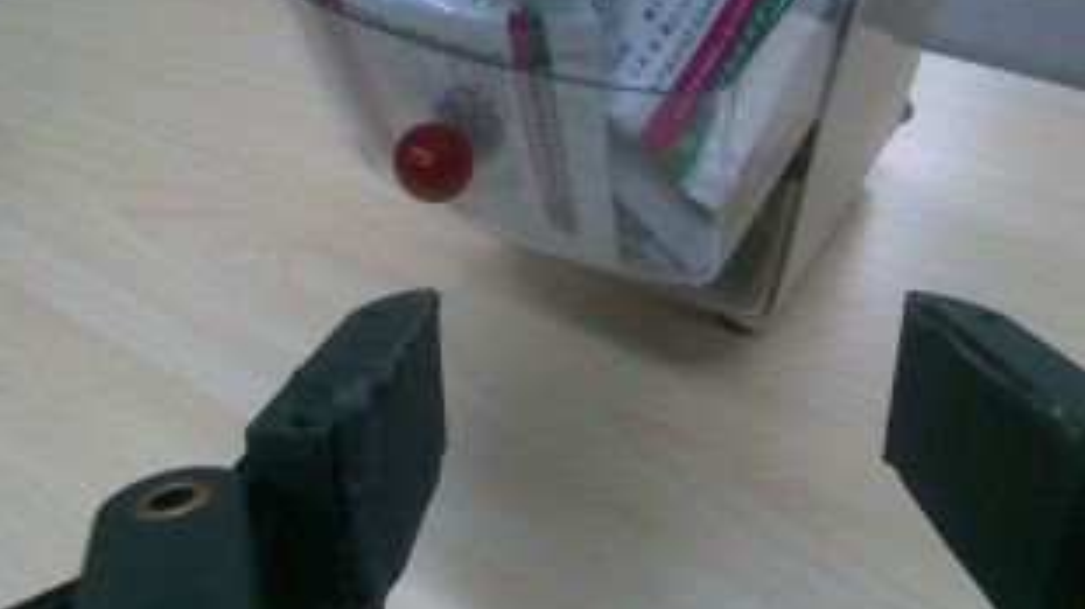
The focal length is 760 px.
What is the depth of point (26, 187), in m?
0.35
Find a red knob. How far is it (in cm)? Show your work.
Pixel: (432, 155)
Edges: (405, 133), (459, 188)
Size in the image = √((459 − 405)² + (188 − 133)²) = 77 px
Actual size ≈ 1.6 cm
Depth = focal length × actual size ÷ size in the image = 760 × 1.6 ÷ 77 = 15.8 cm
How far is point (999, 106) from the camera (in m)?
0.42
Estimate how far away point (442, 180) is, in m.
0.16
